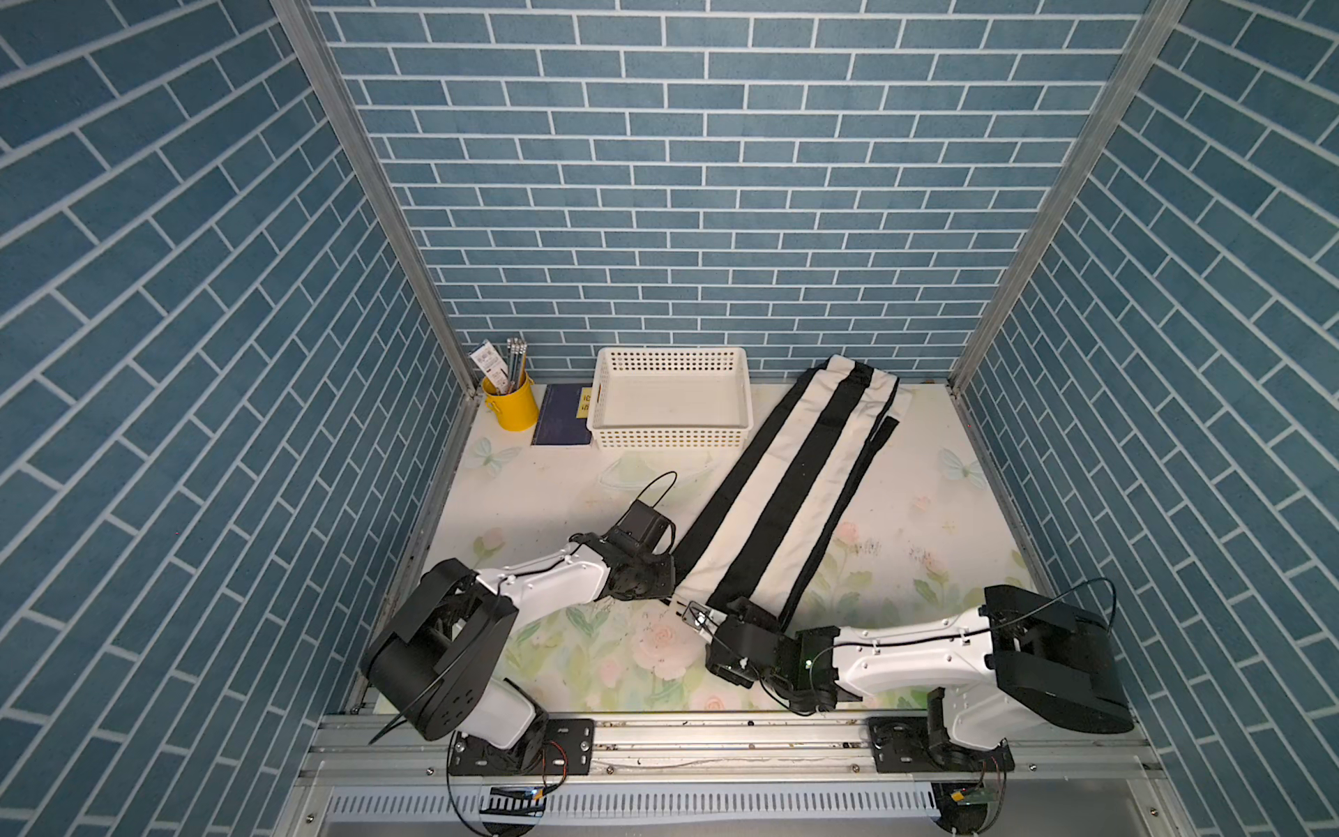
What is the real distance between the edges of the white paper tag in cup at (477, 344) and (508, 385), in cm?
10.3
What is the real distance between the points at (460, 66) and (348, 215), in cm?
29.9
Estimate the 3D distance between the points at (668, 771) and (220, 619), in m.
0.600
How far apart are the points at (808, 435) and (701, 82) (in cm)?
68.2
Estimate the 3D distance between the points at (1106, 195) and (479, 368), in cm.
116.1
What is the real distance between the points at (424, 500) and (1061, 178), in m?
1.350
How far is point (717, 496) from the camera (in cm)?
101.7
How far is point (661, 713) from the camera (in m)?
0.793
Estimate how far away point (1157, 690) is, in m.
0.743
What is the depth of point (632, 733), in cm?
78.2
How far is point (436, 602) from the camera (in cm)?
46.2
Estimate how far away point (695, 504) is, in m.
1.015
